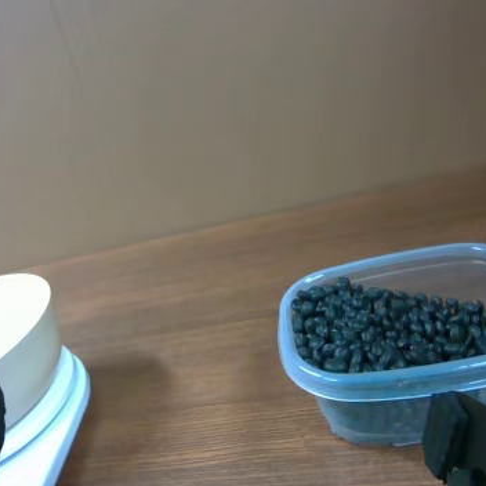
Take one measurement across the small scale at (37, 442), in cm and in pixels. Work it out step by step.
Actual span ~ 4.0 cm
Edges: (21, 418), (72, 440)
Span in pixels = sqrt((72 - 21)**2 + (440 - 418)**2) = 56 px
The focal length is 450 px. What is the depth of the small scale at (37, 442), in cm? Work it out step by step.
Distance from the camera = focal length * actual span / span in pixels = 450 * 4.0 / 56 = 32.1 cm
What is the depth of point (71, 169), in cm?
62.1
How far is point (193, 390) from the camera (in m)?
0.362
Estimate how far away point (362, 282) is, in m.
0.321
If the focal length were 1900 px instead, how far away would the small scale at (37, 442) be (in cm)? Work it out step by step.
Distance from the camera = focal length * actual span / span in pixels = 1900 * 4.0 / 56 = 135.7 cm
